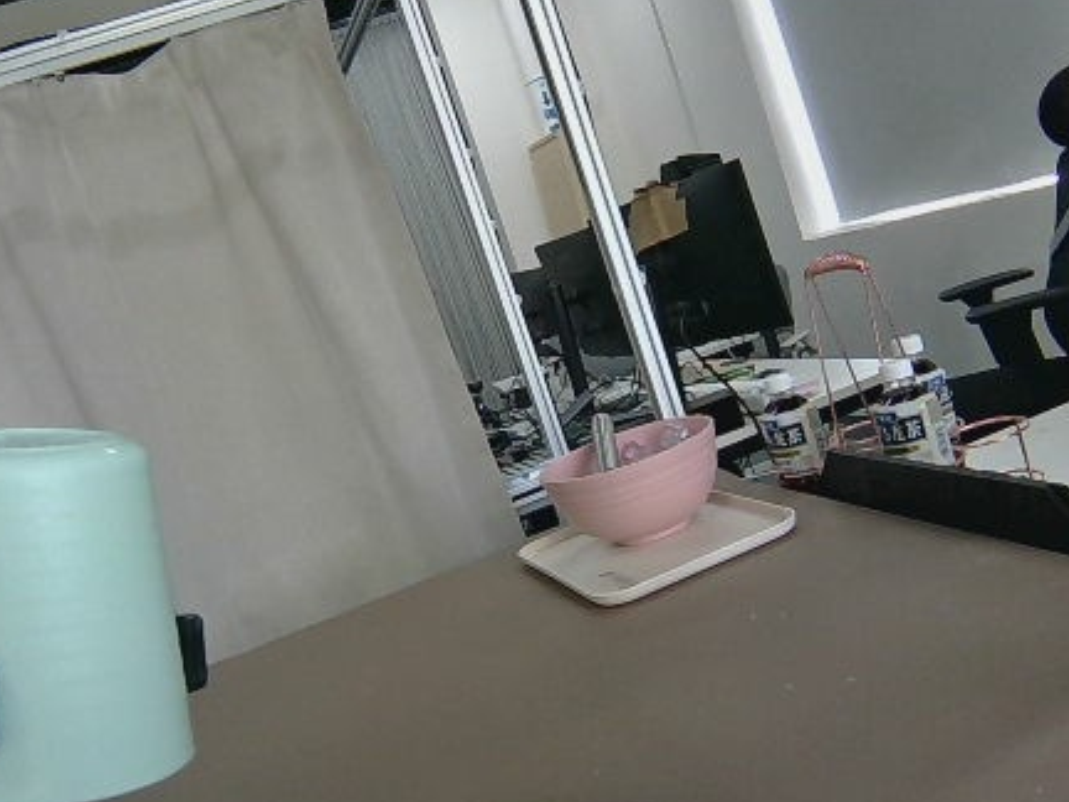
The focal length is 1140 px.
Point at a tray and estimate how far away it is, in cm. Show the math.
Location: (736, 523)
Edge pixels: (548, 575), (792, 518)
Apparent size = √((792 − 548)² + (575 − 518)²) = 251 px
Real size ≈ 26.2 cm
Distance from the camera = focal length × real size ÷ apparent size = 1140 × 26.2 ÷ 251 = 119.0 cm
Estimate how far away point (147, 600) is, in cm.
33.5
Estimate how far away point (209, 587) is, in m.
1.888
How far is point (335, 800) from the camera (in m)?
0.844
